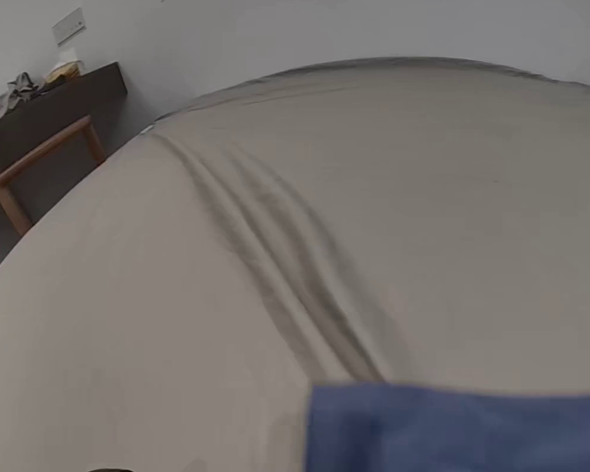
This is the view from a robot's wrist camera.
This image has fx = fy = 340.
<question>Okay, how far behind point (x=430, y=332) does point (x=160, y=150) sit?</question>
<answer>Behind point (x=430, y=332), at a greater camera distance, sits point (x=160, y=150), by 45.0 centimeters.</answer>
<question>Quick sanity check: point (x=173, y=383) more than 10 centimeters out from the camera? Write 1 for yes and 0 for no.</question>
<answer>1</answer>
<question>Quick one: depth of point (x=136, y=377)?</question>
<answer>In this image, the depth of point (x=136, y=377) is roughly 19.2 centimeters.</answer>
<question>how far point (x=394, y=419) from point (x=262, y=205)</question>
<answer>Point (x=262, y=205) lies at a distance from point (x=394, y=419) of about 24.0 centimeters.</answer>
